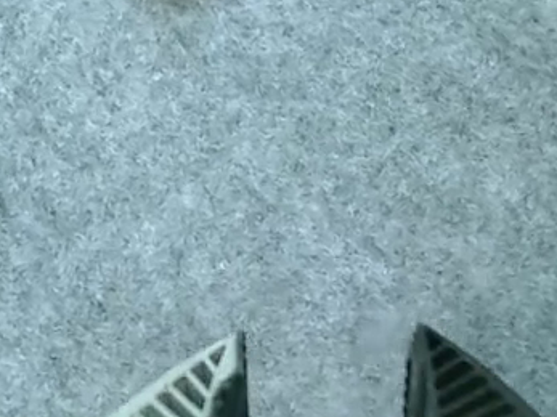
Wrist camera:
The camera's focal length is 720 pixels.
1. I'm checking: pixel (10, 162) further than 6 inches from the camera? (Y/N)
Y
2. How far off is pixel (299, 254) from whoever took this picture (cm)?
Approximately 22.1 centimetres.
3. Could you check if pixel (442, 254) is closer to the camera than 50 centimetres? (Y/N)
Y
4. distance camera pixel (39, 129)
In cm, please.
It's 24.5 centimetres away.
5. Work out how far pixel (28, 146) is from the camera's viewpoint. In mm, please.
Around 245 millimetres.
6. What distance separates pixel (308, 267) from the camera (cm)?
About 22.0 centimetres from the camera.
